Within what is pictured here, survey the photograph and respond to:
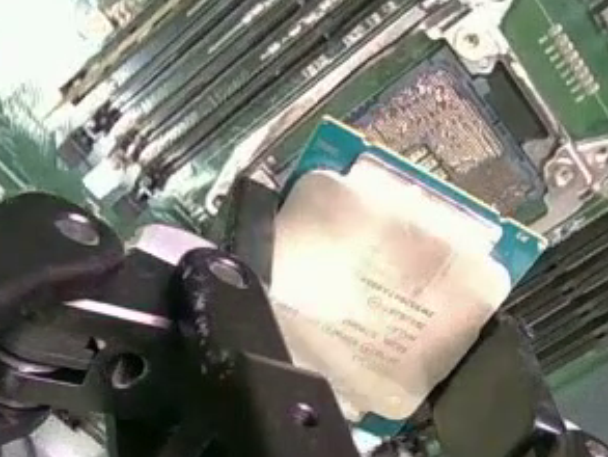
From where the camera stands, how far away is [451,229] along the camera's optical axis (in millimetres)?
139

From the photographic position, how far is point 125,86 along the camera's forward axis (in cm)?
22.8

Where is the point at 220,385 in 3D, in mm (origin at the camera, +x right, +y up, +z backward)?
(-9, -17, -89)

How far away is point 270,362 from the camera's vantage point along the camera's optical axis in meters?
0.092

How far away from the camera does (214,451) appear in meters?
0.088

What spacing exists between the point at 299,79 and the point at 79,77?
0.195 feet

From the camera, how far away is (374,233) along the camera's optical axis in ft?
0.457

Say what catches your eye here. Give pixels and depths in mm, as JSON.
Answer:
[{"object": "cpu", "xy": [391, 283], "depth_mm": 143}]

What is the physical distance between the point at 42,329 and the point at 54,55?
5.77 inches

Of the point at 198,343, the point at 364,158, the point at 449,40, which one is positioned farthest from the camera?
the point at 449,40

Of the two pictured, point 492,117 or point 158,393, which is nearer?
point 158,393

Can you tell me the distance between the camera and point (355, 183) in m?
0.136

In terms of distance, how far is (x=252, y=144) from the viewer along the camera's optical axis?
0.775 feet

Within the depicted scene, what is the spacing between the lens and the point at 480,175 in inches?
9.26

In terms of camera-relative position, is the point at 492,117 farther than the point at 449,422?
Yes

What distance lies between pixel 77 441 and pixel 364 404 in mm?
184

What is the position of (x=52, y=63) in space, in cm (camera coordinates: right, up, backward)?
(-6.8, 4.4, -22.9)
